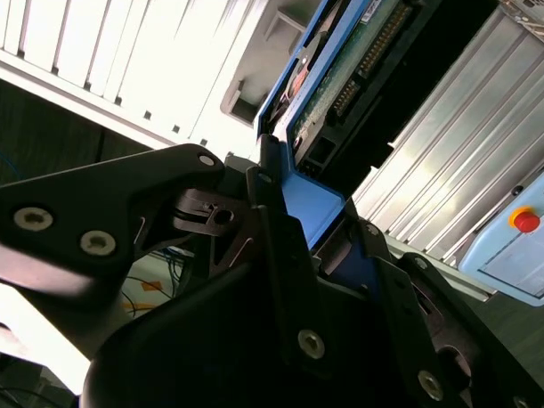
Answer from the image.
pixel x=492, y=2 distance from lens - 10.2 centimeters
pixel x=291, y=142 distance from lens - 15.2 centimeters
pixel x=165, y=72 distance from lens - 43.2 centimeters
